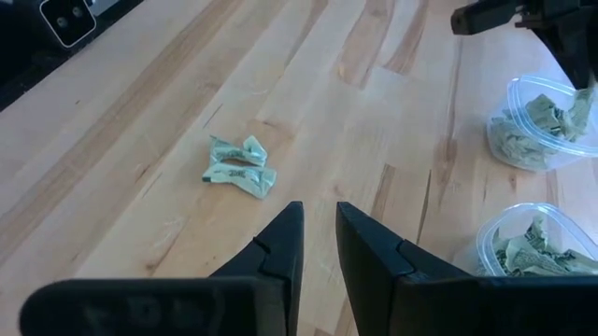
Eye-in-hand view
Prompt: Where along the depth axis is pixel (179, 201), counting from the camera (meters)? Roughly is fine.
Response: 0.24 m

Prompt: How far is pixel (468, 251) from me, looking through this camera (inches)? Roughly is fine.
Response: 10 in

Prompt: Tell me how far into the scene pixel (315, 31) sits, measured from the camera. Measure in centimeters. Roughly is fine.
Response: 37 cm

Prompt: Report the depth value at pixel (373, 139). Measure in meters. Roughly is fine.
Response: 0.30 m

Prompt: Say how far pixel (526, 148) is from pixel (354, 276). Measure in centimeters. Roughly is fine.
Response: 28 cm

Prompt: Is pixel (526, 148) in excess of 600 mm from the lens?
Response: no

